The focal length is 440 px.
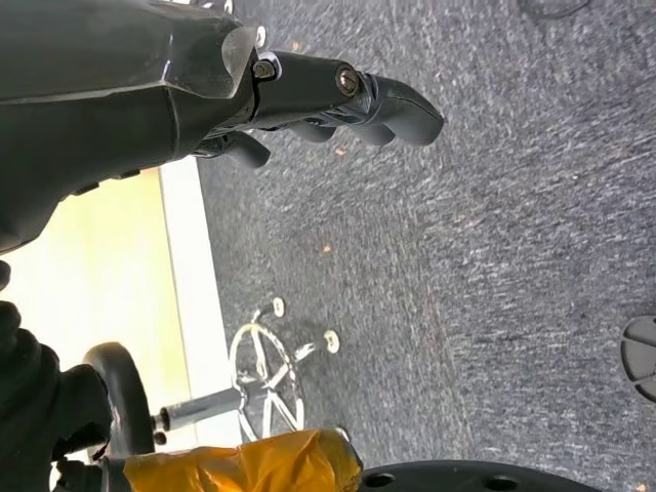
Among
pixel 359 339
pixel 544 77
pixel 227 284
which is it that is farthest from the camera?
pixel 227 284

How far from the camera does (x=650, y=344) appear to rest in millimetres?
499

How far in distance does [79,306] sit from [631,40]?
4.067 ft

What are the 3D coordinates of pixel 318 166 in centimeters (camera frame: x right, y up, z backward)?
(-2.1, 16.4, -91.5)

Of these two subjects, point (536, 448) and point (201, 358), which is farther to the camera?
point (201, 358)

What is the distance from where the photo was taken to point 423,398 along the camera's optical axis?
750 mm

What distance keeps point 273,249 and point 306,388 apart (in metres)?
0.325

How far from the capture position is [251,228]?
110.1 centimetres

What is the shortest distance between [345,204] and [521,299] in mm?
371

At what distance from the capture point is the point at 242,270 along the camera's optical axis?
1.142 meters

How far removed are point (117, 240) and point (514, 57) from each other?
109.4 cm

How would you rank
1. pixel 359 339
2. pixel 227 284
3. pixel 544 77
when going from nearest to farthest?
pixel 544 77 → pixel 359 339 → pixel 227 284

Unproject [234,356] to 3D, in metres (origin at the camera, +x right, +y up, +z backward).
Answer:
(-0.256, -0.300, -1.191)

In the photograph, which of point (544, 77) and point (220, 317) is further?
point (220, 317)

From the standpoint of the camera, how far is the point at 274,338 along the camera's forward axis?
1.050 metres

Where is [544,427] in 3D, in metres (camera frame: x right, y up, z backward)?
(0.296, -0.249, -0.603)

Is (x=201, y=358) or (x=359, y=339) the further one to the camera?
(x=201, y=358)

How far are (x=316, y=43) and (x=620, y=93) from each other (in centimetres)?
57.5

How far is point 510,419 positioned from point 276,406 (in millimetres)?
589

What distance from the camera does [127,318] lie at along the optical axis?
47.60 inches

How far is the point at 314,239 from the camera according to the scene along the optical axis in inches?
36.70

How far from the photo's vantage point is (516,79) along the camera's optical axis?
23.79 inches

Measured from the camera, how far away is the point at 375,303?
2.689 ft
